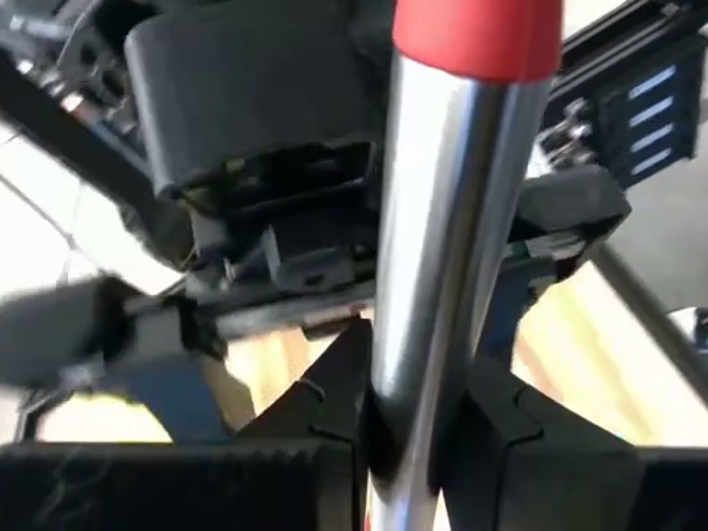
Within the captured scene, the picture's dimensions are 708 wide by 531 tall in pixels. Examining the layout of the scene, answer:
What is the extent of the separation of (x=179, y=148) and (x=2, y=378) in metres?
0.08

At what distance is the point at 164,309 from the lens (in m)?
0.13

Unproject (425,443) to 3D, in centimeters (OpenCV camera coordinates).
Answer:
(1.1, 2.8, 7.6)

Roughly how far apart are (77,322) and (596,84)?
61.5cm

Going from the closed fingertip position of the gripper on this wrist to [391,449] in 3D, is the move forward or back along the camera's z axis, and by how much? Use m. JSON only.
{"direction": "back", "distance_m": 0.032}

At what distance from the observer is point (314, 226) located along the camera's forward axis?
133 millimetres

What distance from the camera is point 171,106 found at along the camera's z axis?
0.10 m

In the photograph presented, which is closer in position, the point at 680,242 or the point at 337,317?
the point at 337,317

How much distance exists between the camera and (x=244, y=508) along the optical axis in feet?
0.12

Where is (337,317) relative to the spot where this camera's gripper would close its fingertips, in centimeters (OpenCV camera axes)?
(-1.6, -0.3, 4.4)

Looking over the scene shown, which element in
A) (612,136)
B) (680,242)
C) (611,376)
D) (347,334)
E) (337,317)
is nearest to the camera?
(347,334)

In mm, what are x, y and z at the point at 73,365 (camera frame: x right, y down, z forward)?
(-73, 26, 123)

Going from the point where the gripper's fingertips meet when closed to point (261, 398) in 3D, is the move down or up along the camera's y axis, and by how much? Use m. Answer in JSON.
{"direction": "down", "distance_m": 0.129}

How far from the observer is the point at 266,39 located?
99 millimetres

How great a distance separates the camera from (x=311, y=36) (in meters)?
0.10

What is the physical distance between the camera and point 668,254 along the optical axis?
1.26m

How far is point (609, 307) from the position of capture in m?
0.41

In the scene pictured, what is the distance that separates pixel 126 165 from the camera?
1.527ft

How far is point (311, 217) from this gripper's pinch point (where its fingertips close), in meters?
0.05

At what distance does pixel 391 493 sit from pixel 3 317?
11.3cm

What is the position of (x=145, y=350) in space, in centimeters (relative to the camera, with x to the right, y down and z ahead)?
(-5.5, 2.2, 12.5)

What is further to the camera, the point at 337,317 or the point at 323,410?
the point at 337,317

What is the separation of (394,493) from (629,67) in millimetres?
636

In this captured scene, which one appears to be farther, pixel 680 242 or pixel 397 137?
pixel 680 242

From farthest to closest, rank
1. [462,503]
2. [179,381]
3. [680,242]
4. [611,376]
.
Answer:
[680,242], [611,376], [179,381], [462,503]

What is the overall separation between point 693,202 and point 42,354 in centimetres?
156.9

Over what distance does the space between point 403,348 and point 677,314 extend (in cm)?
133.9
